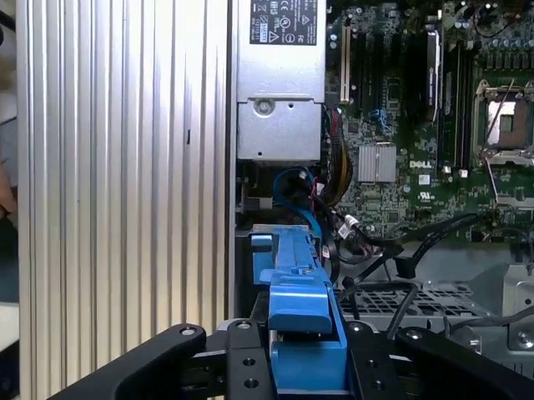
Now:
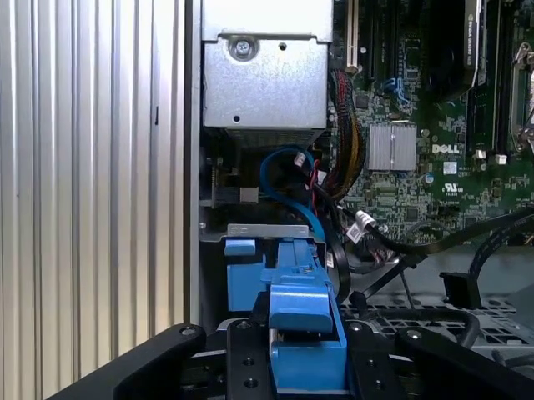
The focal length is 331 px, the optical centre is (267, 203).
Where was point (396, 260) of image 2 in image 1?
[381, 253]
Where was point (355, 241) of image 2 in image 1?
[344, 237]
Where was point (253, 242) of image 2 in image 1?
[270, 236]
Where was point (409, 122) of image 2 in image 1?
[390, 144]
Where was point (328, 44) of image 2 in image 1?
[321, 103]
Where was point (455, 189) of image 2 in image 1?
[429, 197]
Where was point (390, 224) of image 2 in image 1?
[376, 225]
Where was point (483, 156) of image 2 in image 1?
[449, 171]
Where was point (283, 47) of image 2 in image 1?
[291, 106]
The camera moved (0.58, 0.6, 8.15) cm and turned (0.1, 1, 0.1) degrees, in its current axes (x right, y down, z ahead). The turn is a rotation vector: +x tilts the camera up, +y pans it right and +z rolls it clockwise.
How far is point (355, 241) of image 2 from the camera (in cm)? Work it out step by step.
In image 1: (344, 237)
Lens distortion: small
Without the rotation = (344, 237) rotated by (-0.1, -1, -0.1) degrees = (338, 237)
Disparity in x = 338 - 355 = -17 px
Pixels from centre = 338 - 267 = 71 px
Depth = (focal length × move right - pixels from centre × move ahead) / disparity = (331 × 0.58 - 71 × 8.15) / (-17) = (191.98 - 578.65) / (-17) = -386.67 / (-17) = 22.7 cm
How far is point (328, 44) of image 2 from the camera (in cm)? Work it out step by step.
In image 1: (321, 103)
Lens distortion: small
Without the rotation = (321, 103) rotated by (-0.1, -1, -0.1) degrees = (315, 104)
Disparity in y = 104 - 44 = 60 px
Pixels from centre = 104 - 203 = -99 px
Depth = (focal length × move down - pixels from centre × move ahead) / disparity = (331 × 0.6 - (-99) × 8.15) / 60 = (198.6 - (-806.85)) / 60 = 1005.45 / 60 = 16.8 cm
